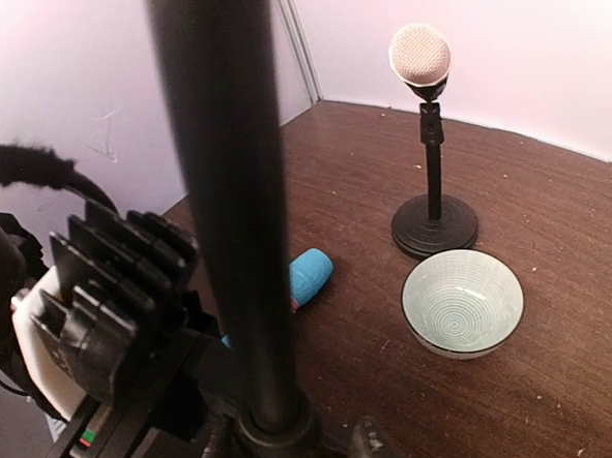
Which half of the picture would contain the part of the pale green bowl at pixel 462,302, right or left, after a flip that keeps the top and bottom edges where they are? Left
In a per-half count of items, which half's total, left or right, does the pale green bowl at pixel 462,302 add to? Right
